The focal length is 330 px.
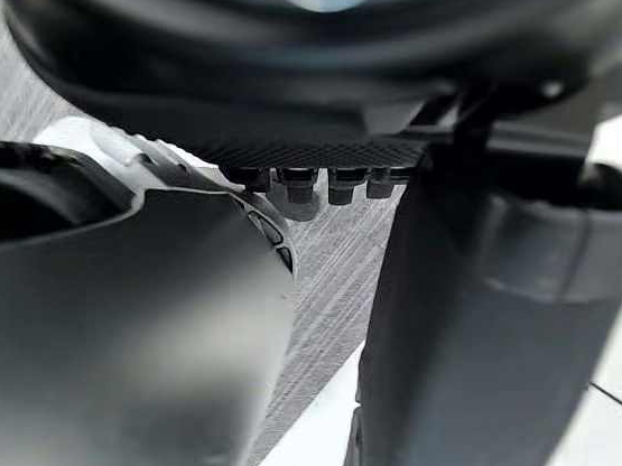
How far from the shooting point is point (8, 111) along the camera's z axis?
53.6 centimetres

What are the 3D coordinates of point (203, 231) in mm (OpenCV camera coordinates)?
(-33, 0, 104)

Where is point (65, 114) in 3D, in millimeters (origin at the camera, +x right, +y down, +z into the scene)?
(-386, -185, 544)

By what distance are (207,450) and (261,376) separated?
2.3cm

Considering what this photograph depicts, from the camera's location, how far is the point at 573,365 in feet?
0.15

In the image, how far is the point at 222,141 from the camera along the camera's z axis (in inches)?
2.78

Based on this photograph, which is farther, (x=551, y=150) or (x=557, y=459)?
(x=557, y=459)

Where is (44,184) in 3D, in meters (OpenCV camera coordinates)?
(-0.072, -0.013, 0.093)

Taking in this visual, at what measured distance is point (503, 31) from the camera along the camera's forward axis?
1.68 inches

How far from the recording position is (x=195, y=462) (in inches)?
2.41

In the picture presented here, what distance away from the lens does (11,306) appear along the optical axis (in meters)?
0.05

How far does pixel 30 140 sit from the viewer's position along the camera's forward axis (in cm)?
54.7

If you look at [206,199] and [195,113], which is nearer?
[195,113]

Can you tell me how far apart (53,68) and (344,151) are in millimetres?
53

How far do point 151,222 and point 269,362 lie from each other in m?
0.05

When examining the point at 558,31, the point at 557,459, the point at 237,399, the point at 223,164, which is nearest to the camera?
the point at 558,31

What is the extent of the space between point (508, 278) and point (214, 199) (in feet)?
0.32

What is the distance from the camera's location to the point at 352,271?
2.044 ft

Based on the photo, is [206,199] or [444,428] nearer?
[444,428]

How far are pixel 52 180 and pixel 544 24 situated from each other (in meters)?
0.12

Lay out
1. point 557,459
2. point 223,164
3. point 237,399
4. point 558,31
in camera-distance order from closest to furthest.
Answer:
point 558,31
point 237,399
point 223,164
point 557,459

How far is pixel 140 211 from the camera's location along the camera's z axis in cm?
9.4

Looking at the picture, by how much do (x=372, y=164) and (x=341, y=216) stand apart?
1.718ft
